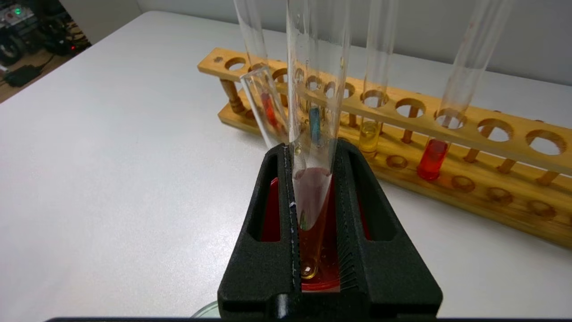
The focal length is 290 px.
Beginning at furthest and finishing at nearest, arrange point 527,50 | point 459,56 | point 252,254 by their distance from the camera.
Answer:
1. point 527,50
2. point 459,56
3. point 252,254

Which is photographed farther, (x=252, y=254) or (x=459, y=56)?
(x=459, y=56)

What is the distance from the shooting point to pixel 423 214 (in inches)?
10.43

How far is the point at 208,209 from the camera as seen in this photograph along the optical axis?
0.980 ft

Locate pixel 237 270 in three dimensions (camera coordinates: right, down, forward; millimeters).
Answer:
(-14, 30, 82)

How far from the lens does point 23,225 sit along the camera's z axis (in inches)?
12.33

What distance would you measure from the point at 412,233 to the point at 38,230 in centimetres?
37.8

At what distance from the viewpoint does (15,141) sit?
406 mm

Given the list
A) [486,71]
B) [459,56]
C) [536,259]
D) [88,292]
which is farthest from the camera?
[486,71]

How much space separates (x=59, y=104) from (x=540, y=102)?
2.158 feet

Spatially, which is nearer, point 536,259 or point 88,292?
point 536,259

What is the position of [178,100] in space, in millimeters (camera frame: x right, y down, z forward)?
(-158, -93, 422)

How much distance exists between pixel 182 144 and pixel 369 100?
9.28 inches

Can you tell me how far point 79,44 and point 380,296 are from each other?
291.2 centimetres

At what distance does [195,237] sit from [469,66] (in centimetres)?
25.9

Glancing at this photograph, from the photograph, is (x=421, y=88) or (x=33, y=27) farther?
(x=33, y=27)

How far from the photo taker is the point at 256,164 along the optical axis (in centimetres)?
32.8

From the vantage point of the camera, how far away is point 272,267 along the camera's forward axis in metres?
0.082

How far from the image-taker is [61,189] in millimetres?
339

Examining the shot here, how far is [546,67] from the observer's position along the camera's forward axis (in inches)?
13.29

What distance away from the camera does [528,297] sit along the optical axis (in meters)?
0.215

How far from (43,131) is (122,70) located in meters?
0.155

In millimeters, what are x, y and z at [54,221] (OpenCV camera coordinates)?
(-252, 61, 311)
